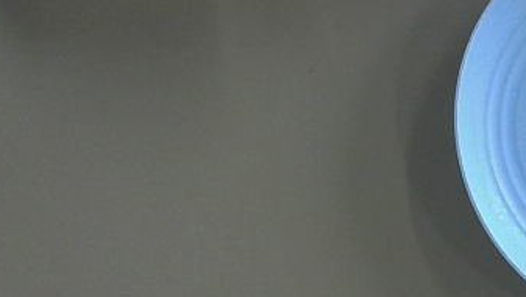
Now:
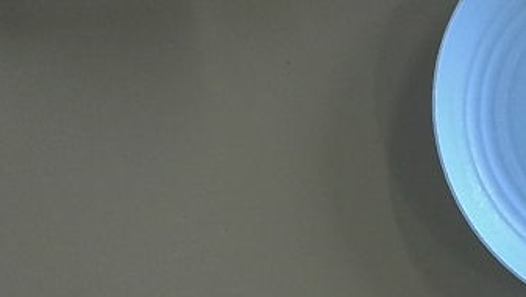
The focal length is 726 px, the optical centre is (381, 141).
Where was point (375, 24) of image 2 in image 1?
[396, 34]
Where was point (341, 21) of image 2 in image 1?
[362, 30]
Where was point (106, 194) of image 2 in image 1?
[126, 201]
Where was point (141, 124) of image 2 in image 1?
[162, 131]
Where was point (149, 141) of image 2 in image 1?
[169, 148]
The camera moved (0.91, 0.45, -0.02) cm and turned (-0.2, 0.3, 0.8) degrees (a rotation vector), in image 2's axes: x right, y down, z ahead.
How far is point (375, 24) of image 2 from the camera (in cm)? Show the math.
In image 1: (396, 34)
Lens distortion: small
Corrected for the turn = (396, 34) rotated by (0.2, -0.3, -0.8) degrees = (391, 31)
Disparity in x = 391 − 375 = 16 px
Pixels from centre = 391 − 381 = 10 px
Depth = (focal length × move right − pixels from centre × move ahead) / disparity = (726 × 0.91 − 10 × (-0.02)) / 16 = (660.66 − (-0.2)) / 16 = 660.86 / 16 = 41.3 cm
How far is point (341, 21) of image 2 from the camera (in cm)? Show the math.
In image 1: (362, 30)
Lens distortion: small
Corrected for the turn = (362, 30) rotated by (0.2, -0.3, -0.8) degrees = (357, 28)
Disparity in x = 357 − 341 = 16 px
Pixels from centre = 357 − 381 = -24 px
Depth = (focal length × move right − pixels from centre × move ahead) / disparity = (726 × 0.91 − (-24) × (-0.02)) / 16 = (660.66 − 0.48) / 16 = 660.18 / 16 = 41.3 cm
